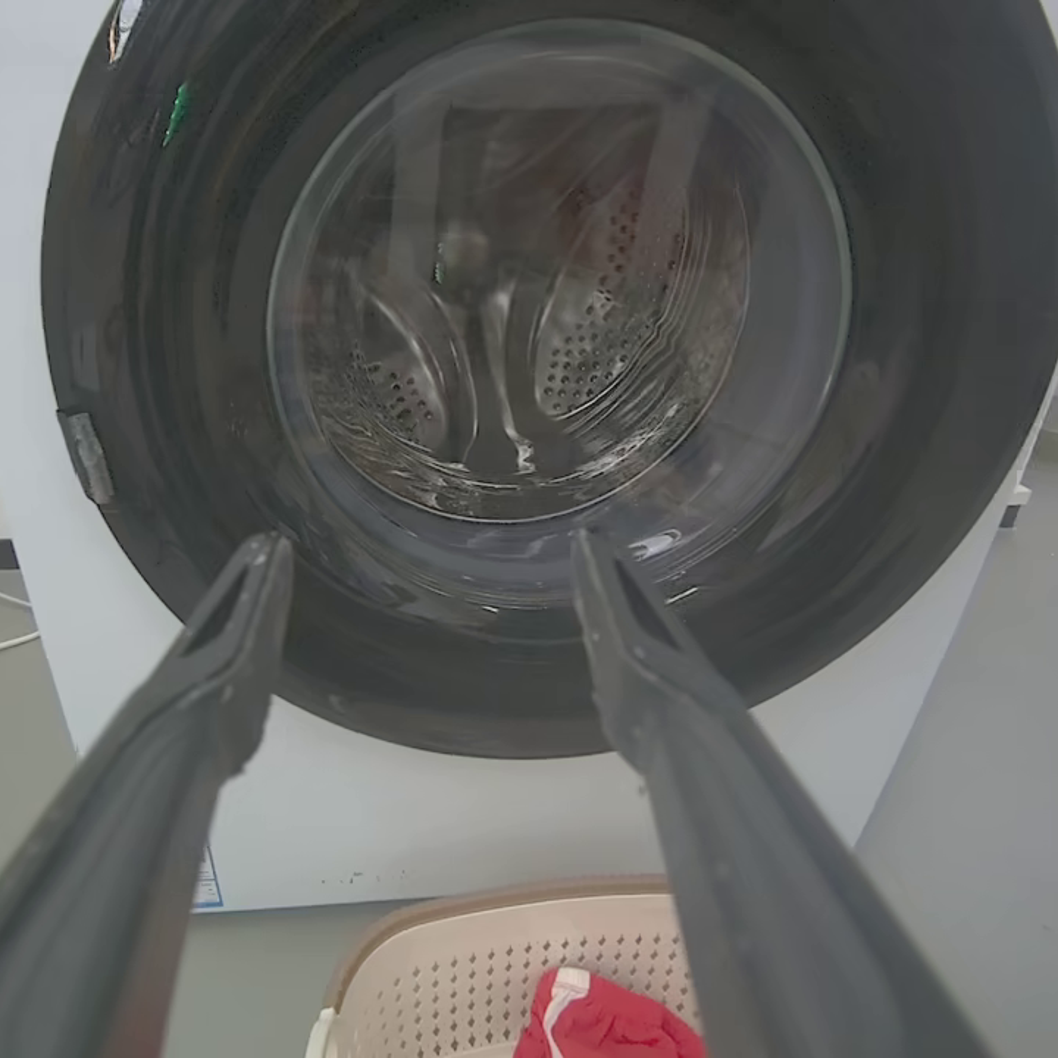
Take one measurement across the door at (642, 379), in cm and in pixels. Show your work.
Physical size ≈ 48.4 cm
Opposite edges: (53, 379), (1046, 379)
Apparent size = 1046 − 53 = 993 px
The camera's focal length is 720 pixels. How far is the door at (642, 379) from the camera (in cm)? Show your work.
Distance = focal length × physical size / apparent size = 720 × 48.4 / 993 = 35.1 cm
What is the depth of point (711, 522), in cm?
44.8
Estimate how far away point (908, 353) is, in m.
0.361
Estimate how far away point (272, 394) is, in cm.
38.5
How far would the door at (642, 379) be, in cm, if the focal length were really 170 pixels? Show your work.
Distance = focal length × physical size / apparent size = 170 × 48.4 / 993 = 8.3 cm
